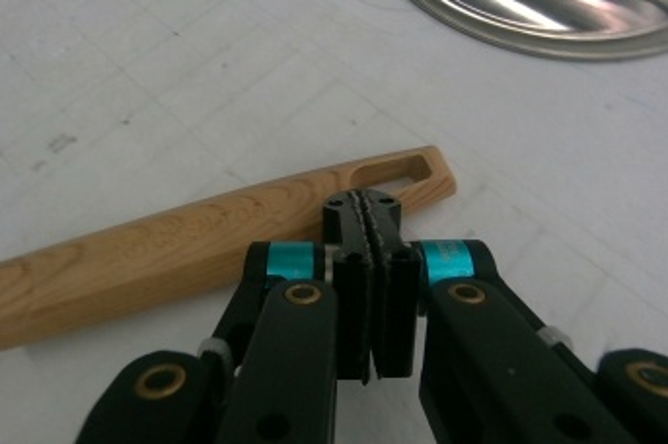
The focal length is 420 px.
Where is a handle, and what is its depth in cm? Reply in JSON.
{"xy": [172, 244], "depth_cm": 10.5}
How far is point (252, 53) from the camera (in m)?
0.150
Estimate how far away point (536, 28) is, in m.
0.148
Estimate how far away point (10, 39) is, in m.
0.158
